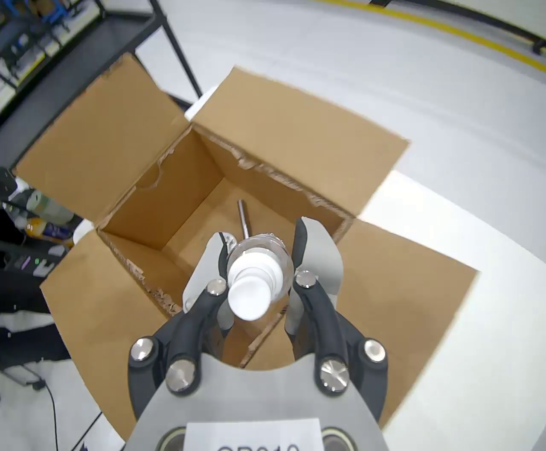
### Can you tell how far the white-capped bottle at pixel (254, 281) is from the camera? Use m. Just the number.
0.076

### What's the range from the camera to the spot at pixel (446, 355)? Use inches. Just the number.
12.1

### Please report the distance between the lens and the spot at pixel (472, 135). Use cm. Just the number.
104.0

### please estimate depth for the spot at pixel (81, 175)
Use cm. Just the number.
28.6

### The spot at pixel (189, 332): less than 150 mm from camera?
Yes

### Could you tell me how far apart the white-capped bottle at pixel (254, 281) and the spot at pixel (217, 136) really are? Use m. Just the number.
0.296

